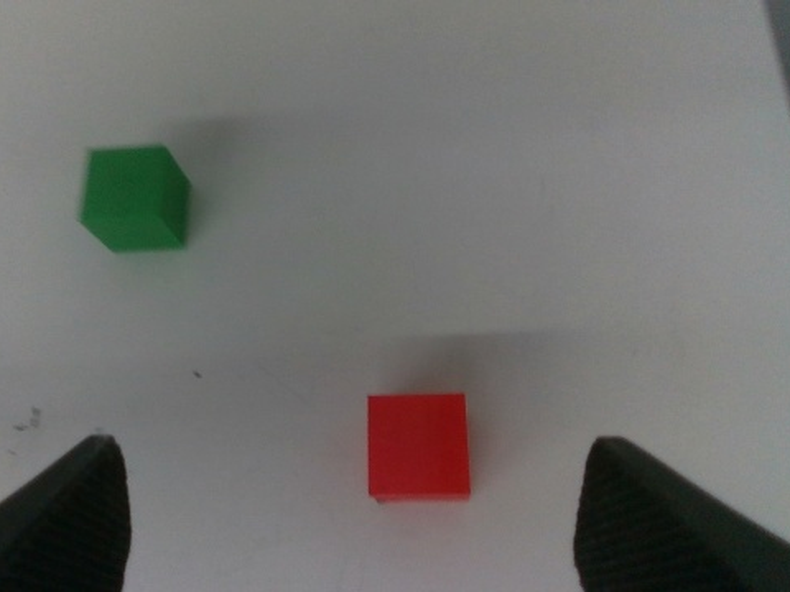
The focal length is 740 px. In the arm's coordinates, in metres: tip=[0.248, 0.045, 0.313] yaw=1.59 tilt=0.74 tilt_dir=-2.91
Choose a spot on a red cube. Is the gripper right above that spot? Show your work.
Red cube: at (418, 426)
Going straight down, the gripper lands at: (431, 554)
Offset right in the image ≈ -0.001 m
Offset up in the image ≈ 0.058 m
Image right, in the arm's axes = (cos(yaw), sin(yaw)) = (cos(1.59), sin(1.59)) = (-0.019, 1.000)
Image up, in the arm's axes = (-sin(yaw), cos(yaw)) = (-1.000, -0.019)
Move = offset right × image right + offset up × image up = -0.001 × (-0.019, 1.000) + 0.058 × (-1.000, -0.019) = (-0.058, -0.002) m
New position = tip + move = (0.248, 0.045) + (-0.058, -0.002) = (0.190, 0.043) m
Length of the move = √((-0.058)² + (-0.002)²) = 0.058 m
Lined up (within 0.02 m)? 0.058 ≥ 0.02, so no
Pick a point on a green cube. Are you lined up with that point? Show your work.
Green cube: at (137, 186)
Going straight down, the gripper lands at: (431, 554)
Offset right in the image ≈ -0.162 m
Offset up in the image ≈ 0.207 m
Image right, in the arm's axes = (cos(yaw), sin(yaw)) = (cos(1.59), sin(1.59)) = (-0.019, 1.000)
Image up, in the arm's axes = (-sin(yaw), cos(yaw)) = (-1.000, -0.019)
Move = offset right × image right + offset up × image up = -0.162 × (-0.019, 1.000) + 0.207 × (-1.000, -0.019) = (-0.204, -0.166) m
New position = tip + move = (0.248, 0.045) + (-0.204, -0.166) = (0.044, -0.121) m
Length of the move = √((-0.204)² + (-0.166)²) = 0.263 m
Lined up (within 0.02 m)? 0.263 ≥ 0.02, so no
